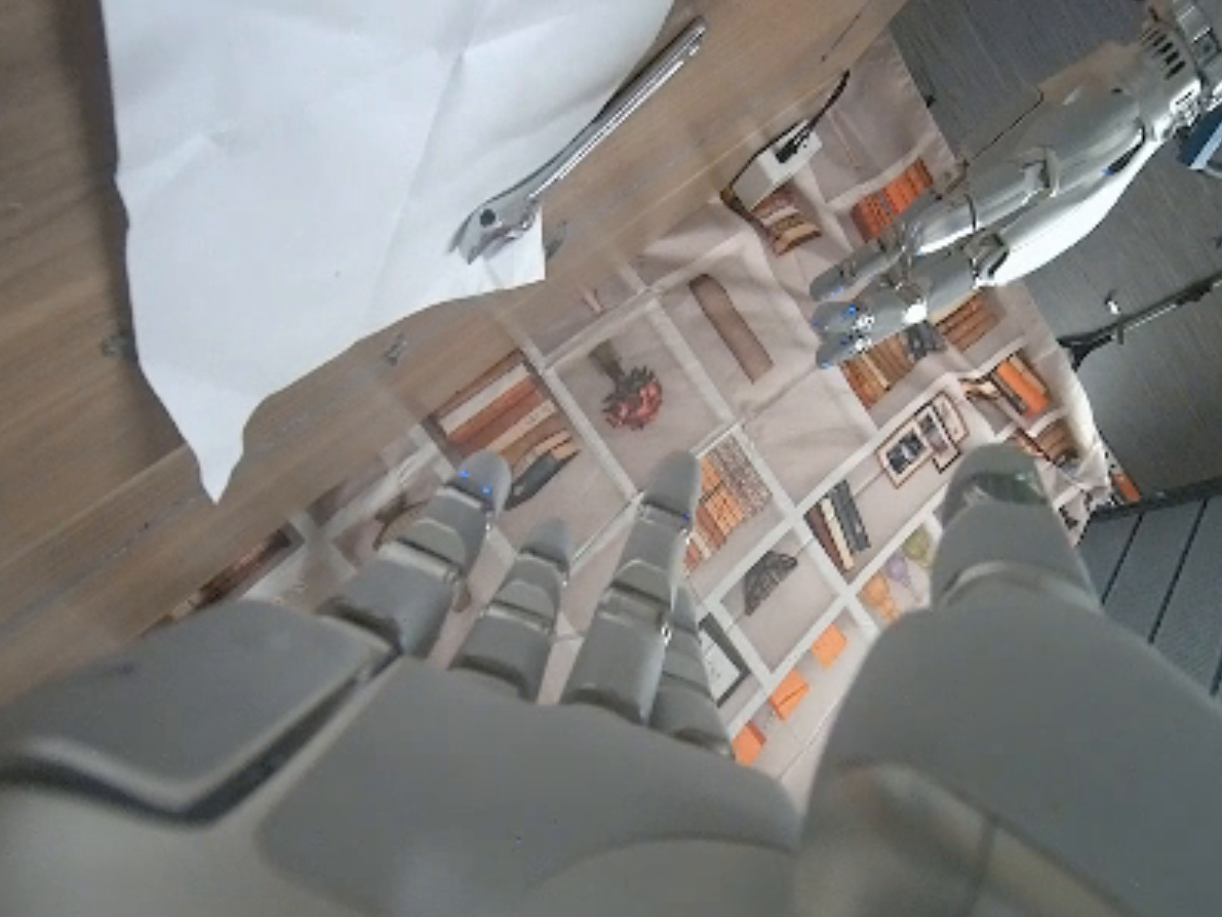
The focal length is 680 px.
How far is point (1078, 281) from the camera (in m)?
2.095
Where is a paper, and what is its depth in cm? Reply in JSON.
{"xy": [330, 152], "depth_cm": 25.2}
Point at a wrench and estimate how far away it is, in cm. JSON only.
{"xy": [595, 136], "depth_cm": 42.7}
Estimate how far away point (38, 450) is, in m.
0.271
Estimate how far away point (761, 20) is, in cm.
51.0
